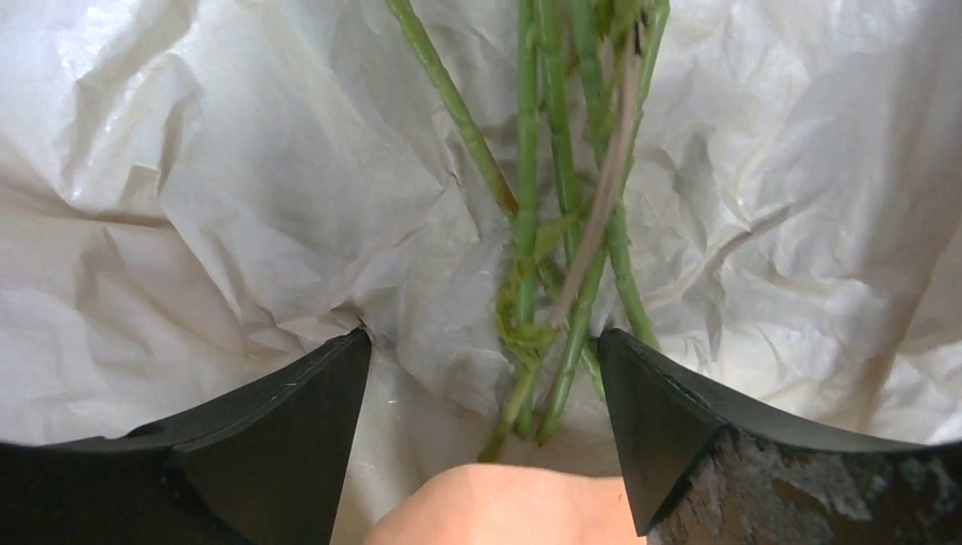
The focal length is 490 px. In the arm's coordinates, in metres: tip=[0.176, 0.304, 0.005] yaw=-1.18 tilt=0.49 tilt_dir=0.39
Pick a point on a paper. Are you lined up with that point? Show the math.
Paper: at (249, 207)
Where the gripper would land: (483, 338)
Error right in the picture ≈ -0.060 m
Error up in the picture ≈ 0.042 m
Picture right, in the arm's axes = (cos(yaw), sin(yaw)) = (cos(-1.18), sin(-1.18)) = (0.381, -0.925)
Picture up, in the arm's axes = (-sin(yaw), cos(yaw)) = (0.925, 0.381)
Move = error right × picture right + error up × picture up = -0.060 × (0.381, -0.925) + 0.042 × (0.925, 0.381) = (0.016, 0.072) m
Goal = tip + move = (0.176, 0.304) + (0.016, 0.072) = (0.192, 0.376) m
Length of the move = √(0.016² + 0.072²) = 0.074 m
Lined up (within 0.02 m)? 0.074 ≥ 0.02, so no
